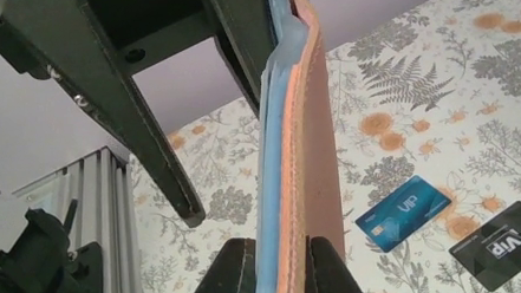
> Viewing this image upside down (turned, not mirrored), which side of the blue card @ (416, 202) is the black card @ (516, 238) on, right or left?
Left.
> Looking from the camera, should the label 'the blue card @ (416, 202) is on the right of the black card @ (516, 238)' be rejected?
Yes.
